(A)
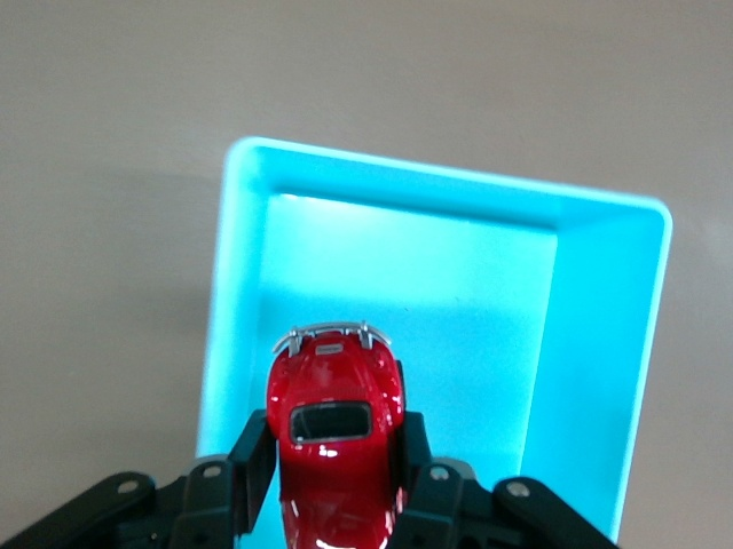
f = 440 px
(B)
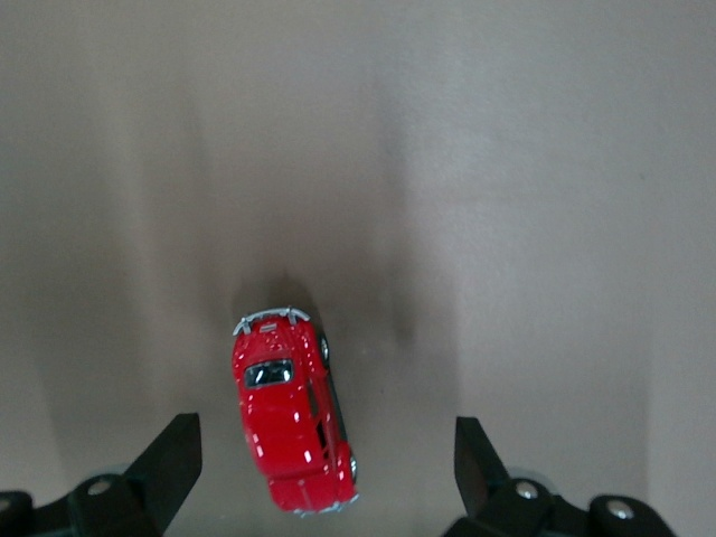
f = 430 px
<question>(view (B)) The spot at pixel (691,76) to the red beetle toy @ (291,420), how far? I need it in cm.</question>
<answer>~23.8 centimeters</answer>
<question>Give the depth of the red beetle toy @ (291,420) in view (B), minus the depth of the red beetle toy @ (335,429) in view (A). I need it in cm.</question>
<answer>6.6 centimeters</answer>
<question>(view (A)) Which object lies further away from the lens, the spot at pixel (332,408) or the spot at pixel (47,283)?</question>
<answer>The spot at pixel (47,283)</answer>
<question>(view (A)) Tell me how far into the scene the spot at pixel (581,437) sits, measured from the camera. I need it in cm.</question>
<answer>~27.8 centimeters</answer>
